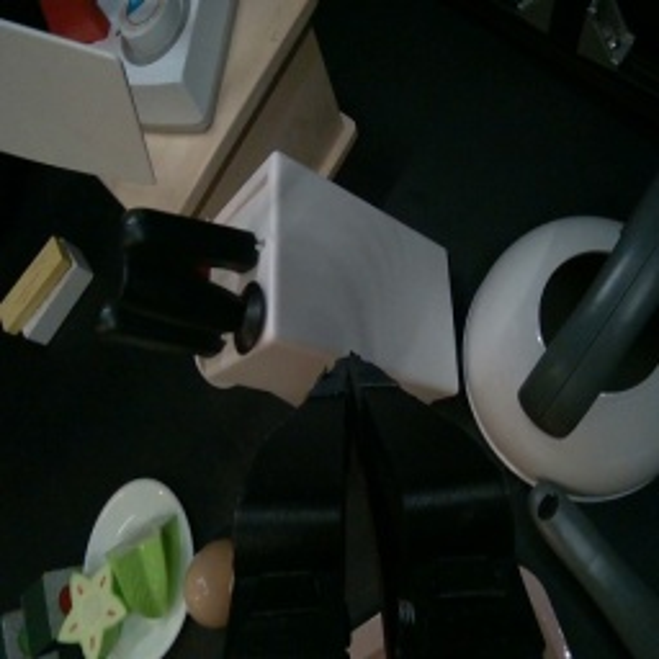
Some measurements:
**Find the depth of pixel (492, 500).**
Maybe 73 mm.

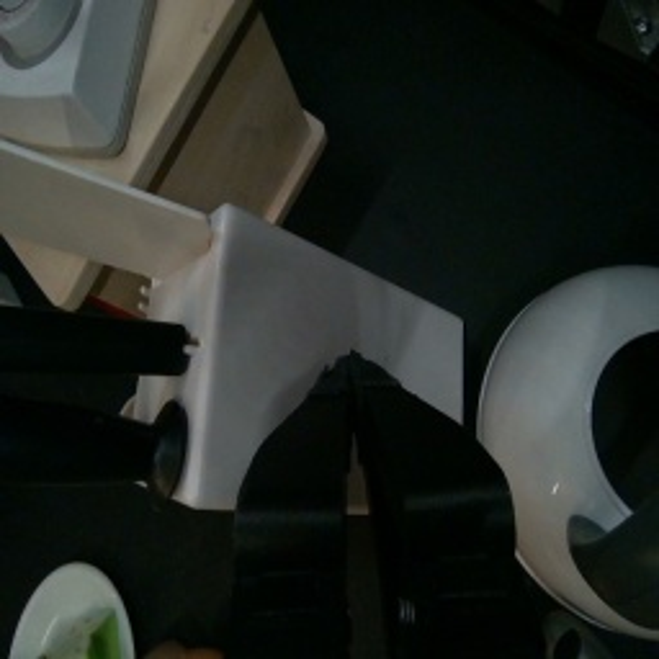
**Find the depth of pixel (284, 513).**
Maybe 72 mm.

